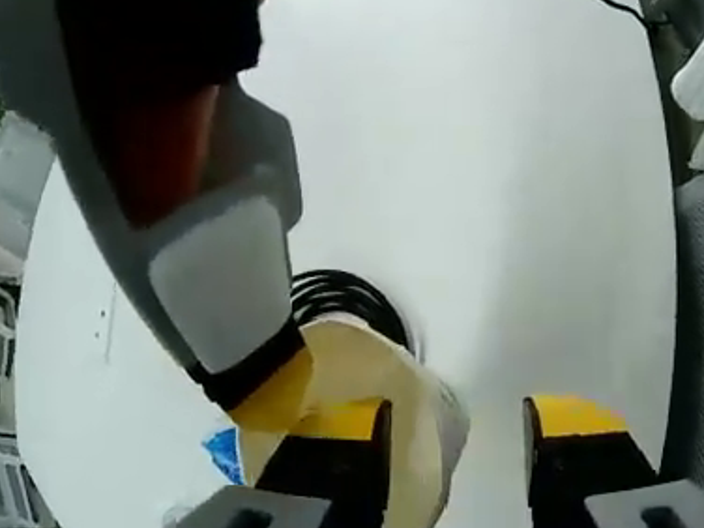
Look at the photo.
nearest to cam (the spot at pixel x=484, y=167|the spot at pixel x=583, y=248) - the spot at pixel x=583, y=248
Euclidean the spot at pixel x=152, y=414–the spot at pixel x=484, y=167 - 408 mm
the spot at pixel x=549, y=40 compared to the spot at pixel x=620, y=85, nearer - the spot at pixel x=620, y=85
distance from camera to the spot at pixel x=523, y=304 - 226 mm
